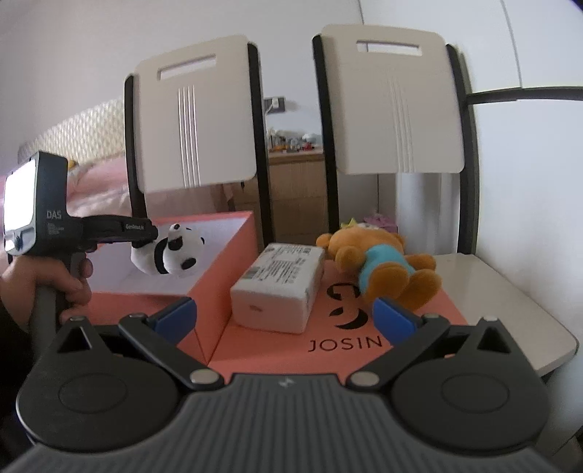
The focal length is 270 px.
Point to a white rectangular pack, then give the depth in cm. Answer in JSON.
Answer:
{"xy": [278, 287], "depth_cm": 29.0}

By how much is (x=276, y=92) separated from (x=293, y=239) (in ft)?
2.52

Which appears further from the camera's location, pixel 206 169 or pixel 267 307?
pixel 206 169

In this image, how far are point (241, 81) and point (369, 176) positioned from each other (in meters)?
1.04

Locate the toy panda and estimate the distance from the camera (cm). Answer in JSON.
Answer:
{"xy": [169, 250], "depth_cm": 26.2}

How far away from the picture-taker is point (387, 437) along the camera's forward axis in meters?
0.04

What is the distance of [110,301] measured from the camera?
245 millimetres

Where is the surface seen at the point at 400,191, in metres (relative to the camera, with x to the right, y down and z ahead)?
(0.491, -0.181, 1.044)

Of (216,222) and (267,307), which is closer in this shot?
(267,307)

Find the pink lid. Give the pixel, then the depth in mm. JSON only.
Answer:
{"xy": [328, 345], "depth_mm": 271}

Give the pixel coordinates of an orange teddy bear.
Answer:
(379, 260)

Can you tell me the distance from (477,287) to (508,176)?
0.22 metres

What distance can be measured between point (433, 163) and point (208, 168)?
469mm

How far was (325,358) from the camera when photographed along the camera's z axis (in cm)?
25.3

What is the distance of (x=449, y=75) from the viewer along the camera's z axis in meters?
0.43

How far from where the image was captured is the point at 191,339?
245mm

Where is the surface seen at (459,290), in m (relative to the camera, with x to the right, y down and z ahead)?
(0.298, 0.093, 0.380)

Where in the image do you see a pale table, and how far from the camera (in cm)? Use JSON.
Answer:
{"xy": [510, 302], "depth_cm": 31.3}

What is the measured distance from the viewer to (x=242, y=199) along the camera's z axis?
0.99 m

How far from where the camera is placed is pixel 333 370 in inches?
9.28

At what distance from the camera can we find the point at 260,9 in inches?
42.84

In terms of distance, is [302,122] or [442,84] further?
[302,122]
